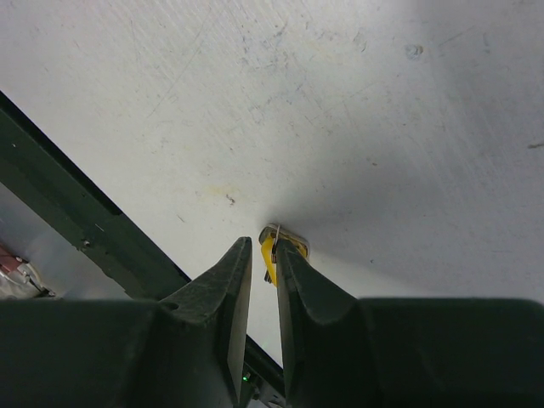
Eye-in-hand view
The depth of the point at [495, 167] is 9 centimetres.
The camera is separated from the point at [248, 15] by 9 centimetres.
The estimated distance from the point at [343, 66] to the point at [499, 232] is 7 centimetres.
